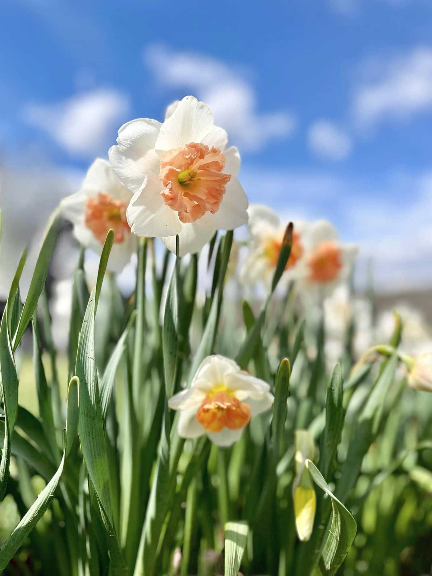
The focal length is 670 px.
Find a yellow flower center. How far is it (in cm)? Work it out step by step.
Pixel: (222, 410)
Opposite edges: (199, 408), (250, 413)
Size in pixels = √((250 − 199)² + (413 − 408)²) = 51 px
Physical size ≈ 3.4 cm
Depth = focal length × physical size ÷ size in pixels = 670 × 3.4 ÷ 51 = 44.7 cm
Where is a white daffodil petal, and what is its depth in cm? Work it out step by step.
Pixel: (135, 152)
Opposite edges: (126, 186), (144, 118)
Size in pixels = √((144 − 126)² + (186 − 118)²) = 70 px
Physical size ≈ 4.3 cm
Depth = focal length × physical size ÷ size in pixels = 670 × 4.3 ÷ 70 = 41.2 cm
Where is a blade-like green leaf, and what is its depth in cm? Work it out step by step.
Pixel: (94, 414)
Opposite edges: (110, 229), (114, 573)
Size in pixels = √((114 − 110)² + (573 − 229)²) = 344 px
Physical size ≈ 18.8 cm
Depth = focal length × physical size ÷ size in pixels = 670 × 18.8 ÷ 344 = 36.6 cm
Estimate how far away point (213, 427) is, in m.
0.445
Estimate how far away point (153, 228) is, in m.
0.401
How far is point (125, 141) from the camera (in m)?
0.399
